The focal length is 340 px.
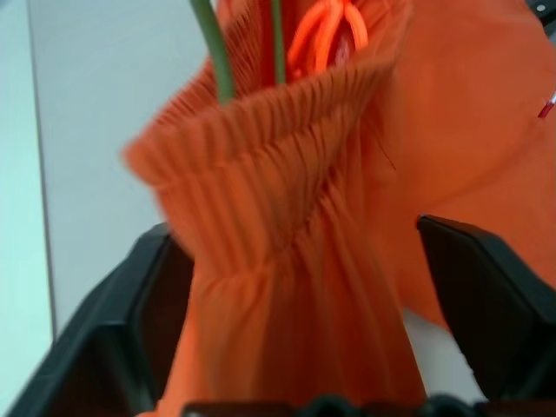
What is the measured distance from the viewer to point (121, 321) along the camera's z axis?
6.0cm

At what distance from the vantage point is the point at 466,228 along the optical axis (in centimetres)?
8.4

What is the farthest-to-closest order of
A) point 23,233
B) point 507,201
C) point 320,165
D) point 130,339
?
1. point 23,233
2. point 507,201
3. point 320,165
4. point 130,339

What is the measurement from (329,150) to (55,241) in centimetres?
29.8

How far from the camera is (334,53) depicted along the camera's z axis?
0.13 metres

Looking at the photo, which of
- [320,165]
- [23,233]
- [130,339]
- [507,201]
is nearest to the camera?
[130,339]

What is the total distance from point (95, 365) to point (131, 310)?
11 mm

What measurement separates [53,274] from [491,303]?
12.45 inches

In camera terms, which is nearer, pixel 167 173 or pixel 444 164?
pixel 167 173

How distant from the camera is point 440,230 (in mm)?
92

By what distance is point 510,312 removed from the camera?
0.217 ft

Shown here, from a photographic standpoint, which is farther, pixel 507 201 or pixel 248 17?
pixel 507 201

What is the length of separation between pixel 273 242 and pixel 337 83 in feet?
0.14

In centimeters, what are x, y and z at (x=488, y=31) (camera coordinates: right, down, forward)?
(12.1, -10.1, 19.5)

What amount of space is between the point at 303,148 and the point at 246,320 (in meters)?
0.04

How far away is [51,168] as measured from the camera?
339 millimetres

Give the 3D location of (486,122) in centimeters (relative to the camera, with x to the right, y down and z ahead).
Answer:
(10.8, -4.4, 17.7)

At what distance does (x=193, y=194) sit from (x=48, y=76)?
451mm

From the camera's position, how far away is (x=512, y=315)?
6.6 centimetres

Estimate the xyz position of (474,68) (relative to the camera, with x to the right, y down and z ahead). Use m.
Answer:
(0.110, -0.078, 0.190)

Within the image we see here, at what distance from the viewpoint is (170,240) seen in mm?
76

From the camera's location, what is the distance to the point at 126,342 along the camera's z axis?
0.06 meters
